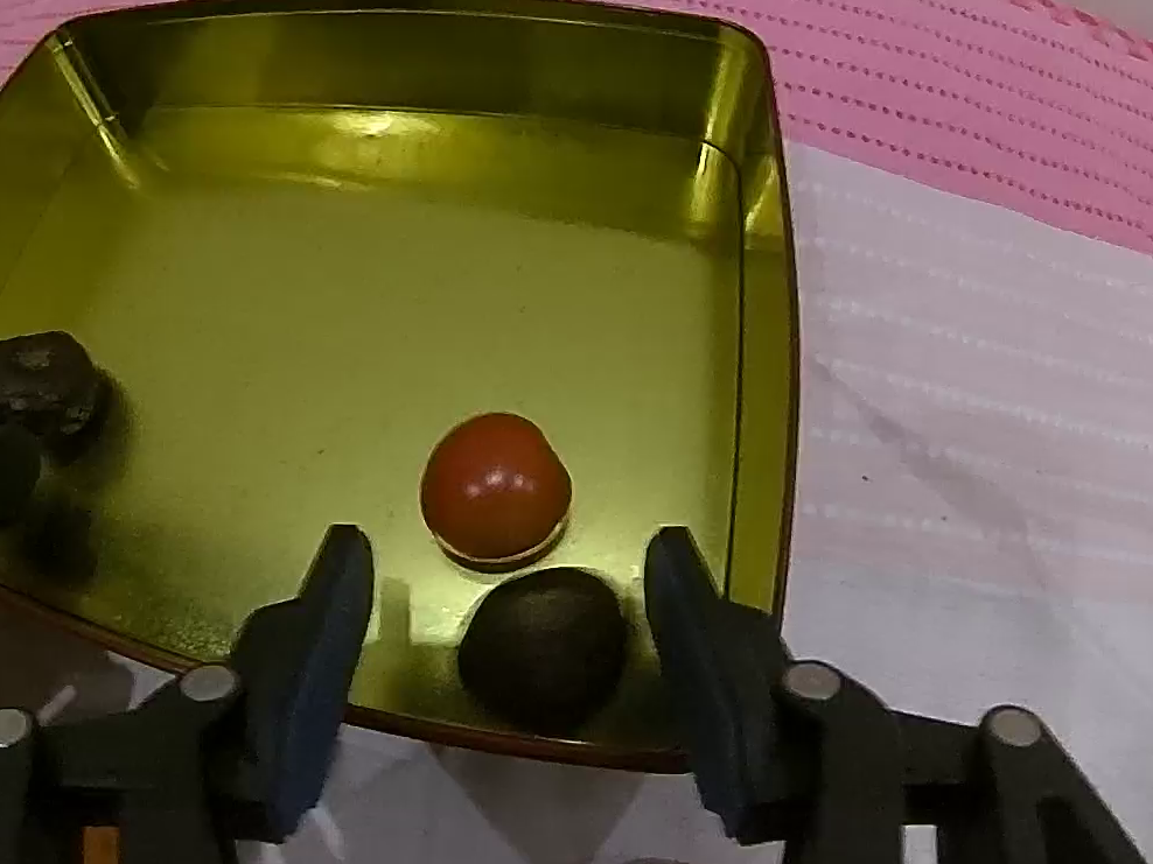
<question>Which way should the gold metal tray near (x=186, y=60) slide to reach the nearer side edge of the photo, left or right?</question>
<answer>Left.</answer>
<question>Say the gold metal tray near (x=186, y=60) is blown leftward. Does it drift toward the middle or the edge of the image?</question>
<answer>The edge.</answer>
